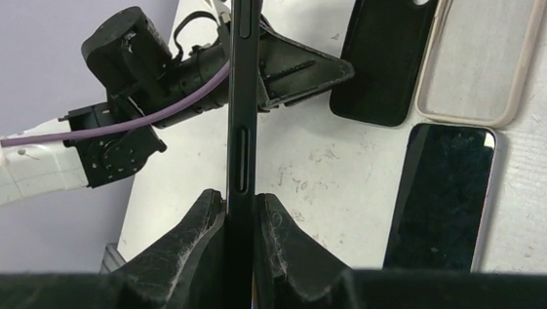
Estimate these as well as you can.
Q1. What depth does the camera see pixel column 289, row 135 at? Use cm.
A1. 48.2

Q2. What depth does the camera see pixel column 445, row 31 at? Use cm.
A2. 35.1

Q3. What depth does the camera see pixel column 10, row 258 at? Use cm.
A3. 75.1

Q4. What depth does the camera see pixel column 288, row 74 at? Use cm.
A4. 37.5

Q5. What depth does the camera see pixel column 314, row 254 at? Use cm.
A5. 8.8

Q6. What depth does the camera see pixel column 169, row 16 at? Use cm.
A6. 83.1

